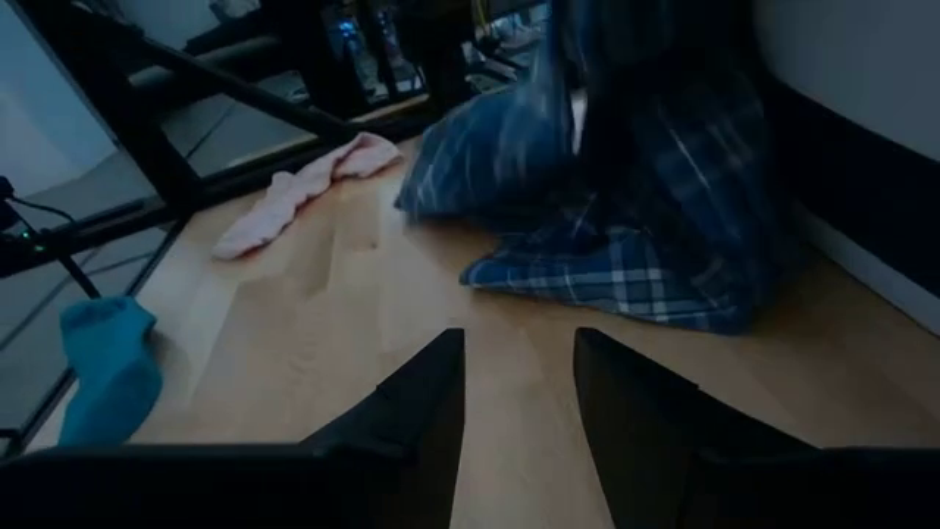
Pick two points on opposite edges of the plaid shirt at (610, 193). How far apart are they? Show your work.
Real size ≈ 15.3 cm
Endpoints: (560, 300), (678, 53)
Apparent size = sqrt((678 - 560)^2 + (300 - 53)^2) = 274 px
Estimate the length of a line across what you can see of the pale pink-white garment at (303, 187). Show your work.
Real size ≈ 21.2 cm
Endpoints: (216, 244), (381, 138)
Apparent size = sqrt((381 - 216)^2 + (244 - 138)^2) = 196 px
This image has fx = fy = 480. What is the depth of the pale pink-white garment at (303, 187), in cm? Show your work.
Depth = focal length * real size / apparent size = 480 * 21.2 / 196 = 51.9 cm
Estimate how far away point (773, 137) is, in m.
0.259
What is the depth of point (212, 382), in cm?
31.2
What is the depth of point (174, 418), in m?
0.295
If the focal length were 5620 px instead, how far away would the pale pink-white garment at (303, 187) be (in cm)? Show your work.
Depth = focal length * real size / apparent size = 5620 * 21.2 / 196 = 607.9 cm
